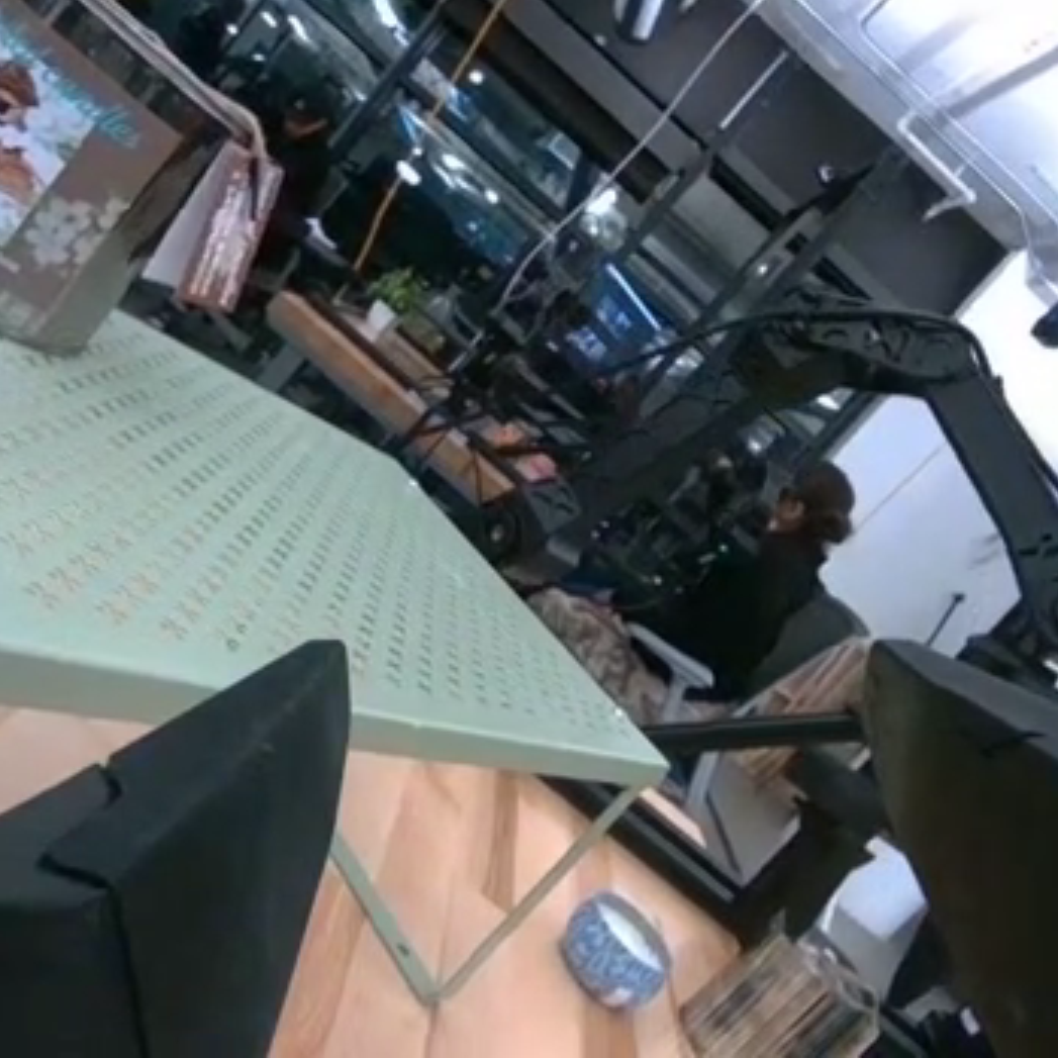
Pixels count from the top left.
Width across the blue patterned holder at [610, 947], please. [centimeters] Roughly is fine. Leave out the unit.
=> 7
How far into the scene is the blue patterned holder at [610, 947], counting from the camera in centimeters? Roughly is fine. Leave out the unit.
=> 58
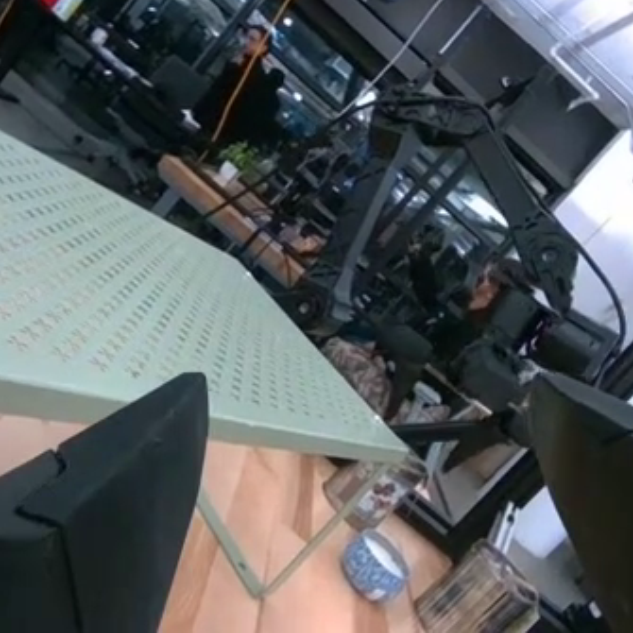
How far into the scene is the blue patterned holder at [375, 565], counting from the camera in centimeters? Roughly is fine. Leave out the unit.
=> 58
